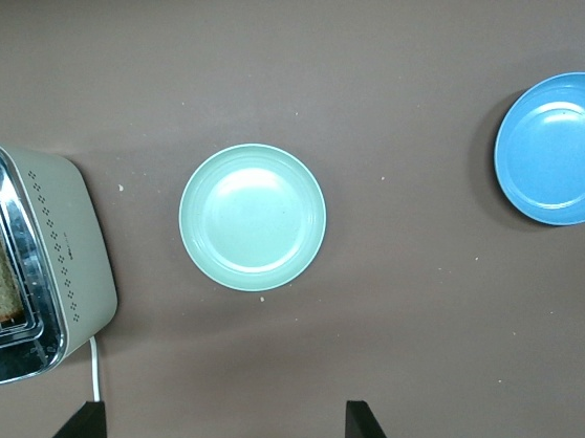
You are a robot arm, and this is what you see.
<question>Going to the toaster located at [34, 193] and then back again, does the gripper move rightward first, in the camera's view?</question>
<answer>no</answer>
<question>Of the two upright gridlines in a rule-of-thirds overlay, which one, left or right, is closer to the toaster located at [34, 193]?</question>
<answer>left</answer>
